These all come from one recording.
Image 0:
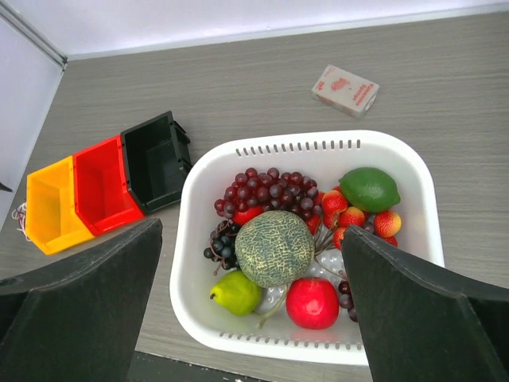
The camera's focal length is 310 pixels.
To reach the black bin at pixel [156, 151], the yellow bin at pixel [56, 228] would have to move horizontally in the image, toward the right.
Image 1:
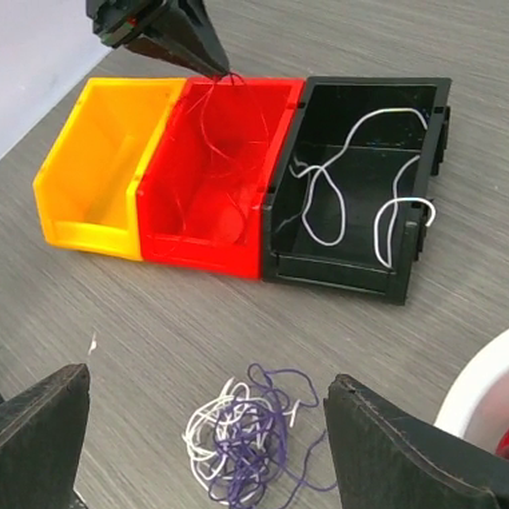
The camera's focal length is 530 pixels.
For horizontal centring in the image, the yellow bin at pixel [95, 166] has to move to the right.
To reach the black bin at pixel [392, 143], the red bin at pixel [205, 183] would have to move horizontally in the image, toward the right.
